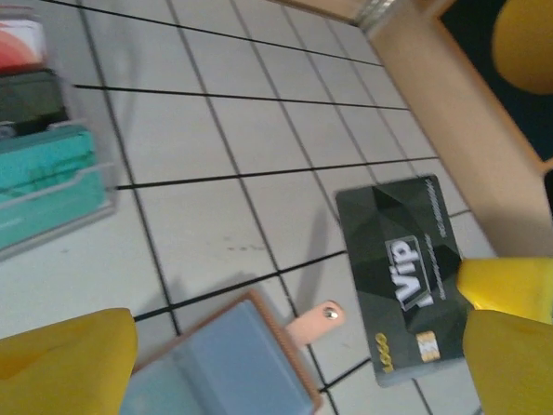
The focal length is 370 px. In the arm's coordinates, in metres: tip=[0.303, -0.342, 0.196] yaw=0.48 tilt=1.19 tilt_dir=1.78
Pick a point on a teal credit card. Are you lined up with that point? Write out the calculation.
Teal credit card: at (50, 184)
Where the gripper would land if lowered straight down: (123, 408)
Gap right in the picture ≈ -0.083 m
Gap up in the picture ≈ 0.112 m
Picture right, in the arm's axes = (cos(yaw), sin(yaw)) = (cos(0.48), sin(0.48)) = (0.887, 0.462)
Picture up, in the arm's axes = (-sin(yaw), cos(yaw)) = (-0.462, 0.887)
Move = gap right × picture right + gap up × picture up = -0.083 × (0.887, 0.462) + 0.112 × (-0.462, 0.887) = (-0.125, 0.061) m
Target = tip + move = (0.303, -0.342) + (-0.125, 0.061) = (0.178, -0.281) m
Distance to move = √((-0.125)² + 0.061²) = 0.139 m
Lined up (within 0.02 m)? 0.139 ≥ 0.02, so no
